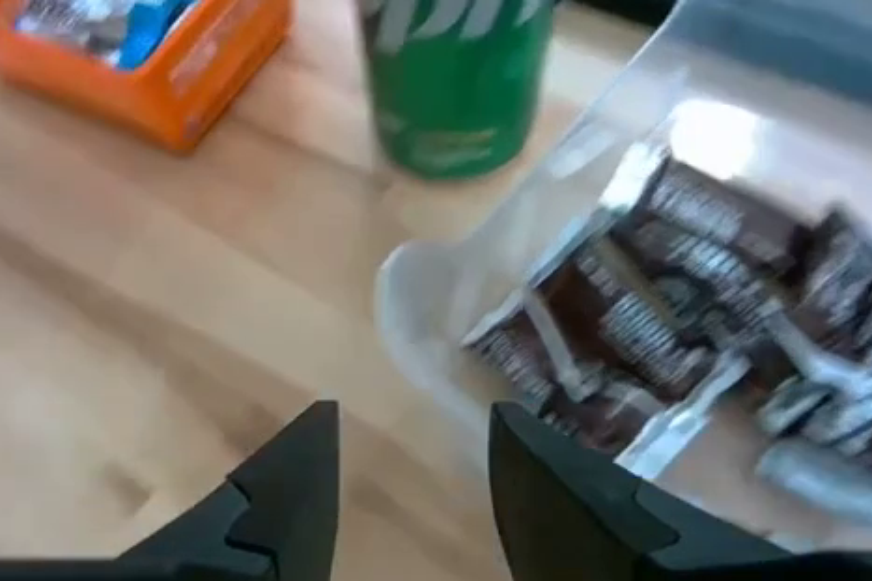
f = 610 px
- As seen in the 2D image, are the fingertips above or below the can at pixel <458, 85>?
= below
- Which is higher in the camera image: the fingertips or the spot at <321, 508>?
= the fingertips
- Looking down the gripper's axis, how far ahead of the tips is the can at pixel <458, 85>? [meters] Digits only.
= 0.111
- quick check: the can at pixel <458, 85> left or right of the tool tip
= right
